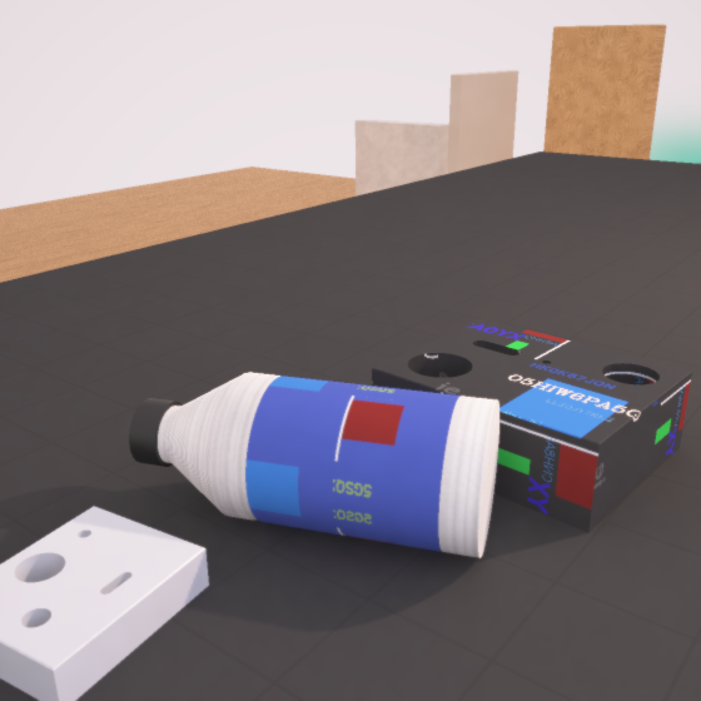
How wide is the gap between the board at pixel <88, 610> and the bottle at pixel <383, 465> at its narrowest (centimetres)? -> 2.4
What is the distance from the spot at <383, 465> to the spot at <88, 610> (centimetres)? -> 11.6
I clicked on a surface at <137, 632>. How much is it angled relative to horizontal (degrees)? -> 90
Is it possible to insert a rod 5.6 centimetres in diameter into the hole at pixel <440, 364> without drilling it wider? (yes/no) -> No.
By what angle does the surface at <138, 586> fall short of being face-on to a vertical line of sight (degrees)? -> 0
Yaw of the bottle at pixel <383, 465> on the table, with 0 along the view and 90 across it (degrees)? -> 73
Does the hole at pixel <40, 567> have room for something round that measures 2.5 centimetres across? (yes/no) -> No.
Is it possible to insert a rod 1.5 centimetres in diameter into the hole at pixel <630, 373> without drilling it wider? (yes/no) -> Yes.
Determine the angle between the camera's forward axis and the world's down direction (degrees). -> 69
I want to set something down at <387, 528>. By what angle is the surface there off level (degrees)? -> 68
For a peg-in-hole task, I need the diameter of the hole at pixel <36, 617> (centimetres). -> 1.0
